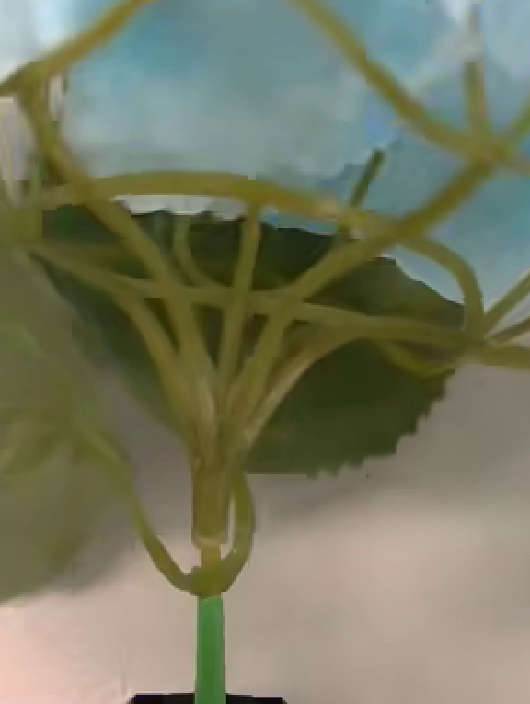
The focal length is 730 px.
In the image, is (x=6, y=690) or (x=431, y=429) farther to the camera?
(x=431, y=429)

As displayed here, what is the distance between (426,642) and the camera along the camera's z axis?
0.16 metres

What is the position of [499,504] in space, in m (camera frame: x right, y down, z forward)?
(0.052, 0.034, 0.163)

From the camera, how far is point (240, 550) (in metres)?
0.15

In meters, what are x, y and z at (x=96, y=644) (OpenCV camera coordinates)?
(-0.034, 0.059, 0.143)

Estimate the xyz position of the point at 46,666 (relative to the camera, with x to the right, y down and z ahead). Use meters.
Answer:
(-0.044, 0.063, 0.141)

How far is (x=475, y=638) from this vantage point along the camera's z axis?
159mm

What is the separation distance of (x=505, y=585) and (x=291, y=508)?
0.167ft

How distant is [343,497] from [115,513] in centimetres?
4.8

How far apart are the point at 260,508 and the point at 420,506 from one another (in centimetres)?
3.5

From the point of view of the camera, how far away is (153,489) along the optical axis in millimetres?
150

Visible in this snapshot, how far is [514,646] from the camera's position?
0.525 feet

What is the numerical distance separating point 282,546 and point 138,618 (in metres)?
0.03

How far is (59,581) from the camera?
143 mm

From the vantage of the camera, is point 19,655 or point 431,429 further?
point 431,429

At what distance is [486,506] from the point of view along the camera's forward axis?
16.2 centimetres

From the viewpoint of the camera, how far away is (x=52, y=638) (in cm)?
14.1

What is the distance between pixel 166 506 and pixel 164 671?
33 mm

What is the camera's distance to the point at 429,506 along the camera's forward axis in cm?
16.0

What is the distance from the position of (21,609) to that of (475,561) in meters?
0.10
